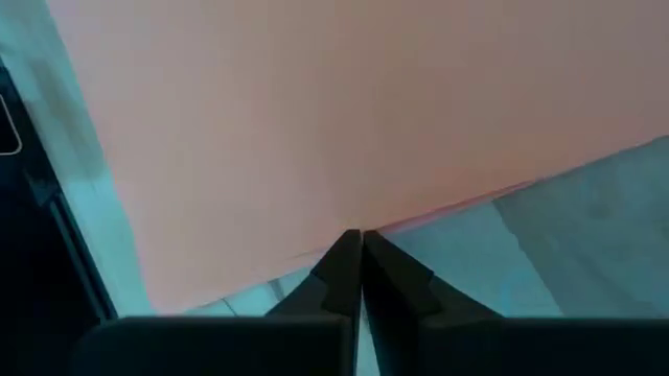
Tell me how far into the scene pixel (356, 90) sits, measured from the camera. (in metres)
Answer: It's roughly 0.116 metres from the lens.
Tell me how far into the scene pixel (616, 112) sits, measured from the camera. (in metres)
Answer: It's roughly 0.088 metres from the lens.
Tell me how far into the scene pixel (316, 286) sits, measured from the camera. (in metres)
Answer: It's roughly 0.065 metres from the lens.
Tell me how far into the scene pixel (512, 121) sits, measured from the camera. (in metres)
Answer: It's roughly 0.097 metres from the lens.
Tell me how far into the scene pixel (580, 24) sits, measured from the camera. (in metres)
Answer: It's roughly 0.088 metres from the lens.
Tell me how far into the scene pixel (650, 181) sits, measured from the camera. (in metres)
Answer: It's roughly 0.087 metres from the lens.
